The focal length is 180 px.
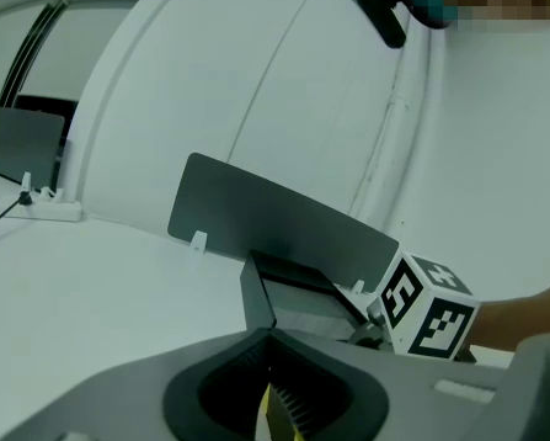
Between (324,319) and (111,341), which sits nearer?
(111,341)

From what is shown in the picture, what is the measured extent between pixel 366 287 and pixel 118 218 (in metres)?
0.963

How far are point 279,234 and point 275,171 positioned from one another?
0.752 feet

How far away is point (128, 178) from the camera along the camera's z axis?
0.504 m

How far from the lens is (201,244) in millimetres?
486

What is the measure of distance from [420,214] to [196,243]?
0.928 m

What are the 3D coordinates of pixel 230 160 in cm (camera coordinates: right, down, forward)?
(-14.4, -19.9, 59.2)

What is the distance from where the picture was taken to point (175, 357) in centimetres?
5.6

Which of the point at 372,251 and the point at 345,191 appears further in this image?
the point at 345,191

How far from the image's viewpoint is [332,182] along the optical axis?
0.701m

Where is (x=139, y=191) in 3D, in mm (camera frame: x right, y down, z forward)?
(-439, -102, 522)

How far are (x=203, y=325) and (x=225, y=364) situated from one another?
228 mm

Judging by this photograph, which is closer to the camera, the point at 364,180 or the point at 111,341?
the point at 111,341

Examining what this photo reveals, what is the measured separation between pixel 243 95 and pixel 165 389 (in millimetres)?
702

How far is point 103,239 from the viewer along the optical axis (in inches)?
12.92

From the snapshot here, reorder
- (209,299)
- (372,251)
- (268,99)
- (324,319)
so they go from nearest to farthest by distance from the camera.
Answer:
(324,319) < (209,299) < (268,99) < (372,251)

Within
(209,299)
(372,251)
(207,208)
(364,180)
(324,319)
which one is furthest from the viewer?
(364,180)

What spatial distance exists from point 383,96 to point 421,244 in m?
0.700

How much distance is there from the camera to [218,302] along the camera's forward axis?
0.313 m

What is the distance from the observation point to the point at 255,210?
0.514 metres

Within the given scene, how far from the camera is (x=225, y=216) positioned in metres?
0.498

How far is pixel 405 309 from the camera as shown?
13.0 centimetres

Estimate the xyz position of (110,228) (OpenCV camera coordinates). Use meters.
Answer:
(-0.431, 0.013, 0.387)
